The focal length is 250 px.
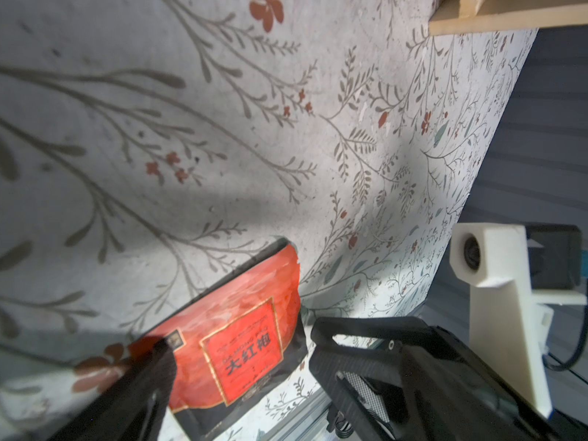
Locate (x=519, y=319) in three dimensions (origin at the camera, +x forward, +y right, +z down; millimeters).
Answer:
(136, 119, 49)

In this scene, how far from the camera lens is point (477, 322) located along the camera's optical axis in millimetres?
167

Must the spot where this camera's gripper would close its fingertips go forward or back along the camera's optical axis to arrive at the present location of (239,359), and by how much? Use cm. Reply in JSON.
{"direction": "forward", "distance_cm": 2.2}

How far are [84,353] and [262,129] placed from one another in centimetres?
8.9

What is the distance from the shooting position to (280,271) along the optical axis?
122mm

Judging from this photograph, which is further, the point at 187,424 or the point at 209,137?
the point at 187,424

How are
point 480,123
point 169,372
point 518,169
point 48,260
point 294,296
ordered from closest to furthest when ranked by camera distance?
1. point 48,260
2. point 169,372
3. point 294,296
4. point 480,123
5. point 518,169

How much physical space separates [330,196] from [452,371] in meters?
0.119

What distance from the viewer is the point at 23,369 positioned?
62 millimetres

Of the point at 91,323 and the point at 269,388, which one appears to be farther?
the point at 269,388

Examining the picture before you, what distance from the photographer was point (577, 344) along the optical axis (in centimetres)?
45.5

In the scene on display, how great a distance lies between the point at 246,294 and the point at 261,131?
66 millimetres

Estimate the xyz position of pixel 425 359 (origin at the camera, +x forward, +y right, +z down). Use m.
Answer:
(0.086, 0.044, 0.044)

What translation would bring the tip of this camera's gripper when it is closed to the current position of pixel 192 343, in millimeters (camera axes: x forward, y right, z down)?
(2, -37, -4)

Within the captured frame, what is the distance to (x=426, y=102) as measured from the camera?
0.650 ft

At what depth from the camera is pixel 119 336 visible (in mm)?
79

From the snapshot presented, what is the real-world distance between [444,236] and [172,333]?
484 mm

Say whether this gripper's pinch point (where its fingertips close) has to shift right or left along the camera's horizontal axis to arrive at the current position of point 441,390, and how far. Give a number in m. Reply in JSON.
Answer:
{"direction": "right", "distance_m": 0.047}

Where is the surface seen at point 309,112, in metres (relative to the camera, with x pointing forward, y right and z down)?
(0.108, 0.006, -0.044)

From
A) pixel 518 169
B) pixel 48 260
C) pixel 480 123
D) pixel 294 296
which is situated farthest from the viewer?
pixel 518 169

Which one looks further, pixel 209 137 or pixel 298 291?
pixel 298 291

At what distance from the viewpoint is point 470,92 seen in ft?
0.902

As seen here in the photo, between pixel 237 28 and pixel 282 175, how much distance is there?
0.169 ft

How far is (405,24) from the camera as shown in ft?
0.458

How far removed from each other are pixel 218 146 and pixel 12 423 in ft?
0.306

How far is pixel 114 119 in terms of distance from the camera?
2.34 inches

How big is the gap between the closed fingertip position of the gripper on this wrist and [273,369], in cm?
5.2
